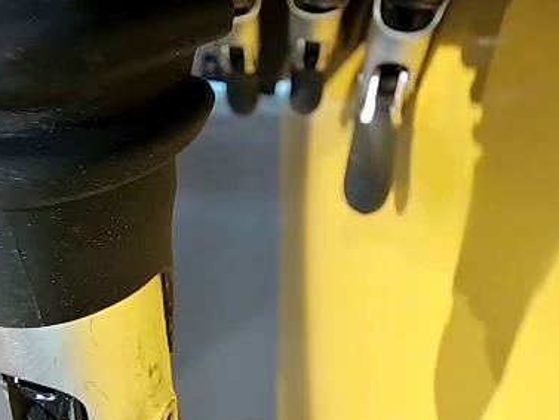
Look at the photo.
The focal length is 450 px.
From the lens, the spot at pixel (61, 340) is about 3.1in away.
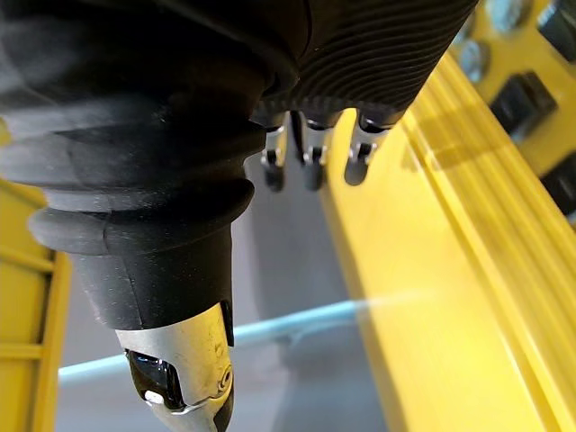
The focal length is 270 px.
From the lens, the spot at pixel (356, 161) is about 6.2in away.
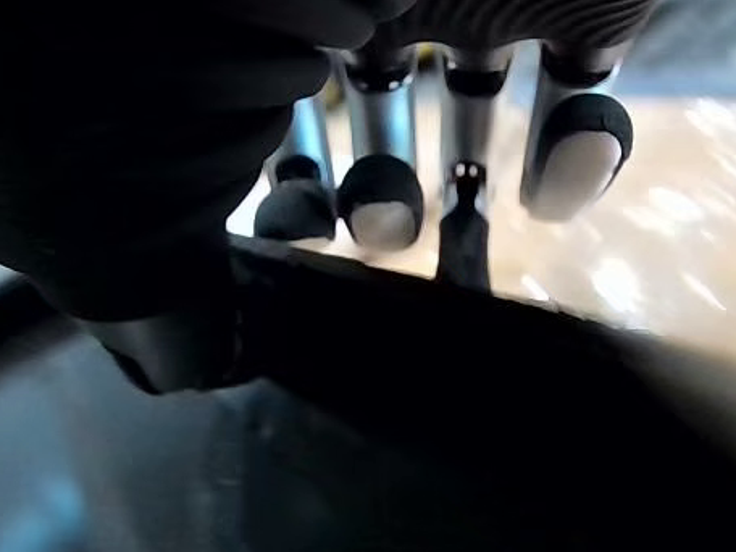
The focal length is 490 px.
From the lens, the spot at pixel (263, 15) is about 2.4in away.
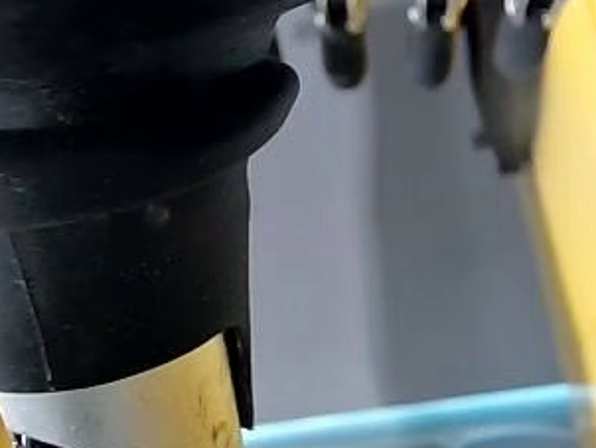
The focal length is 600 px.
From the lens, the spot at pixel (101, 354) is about 3.3in away.
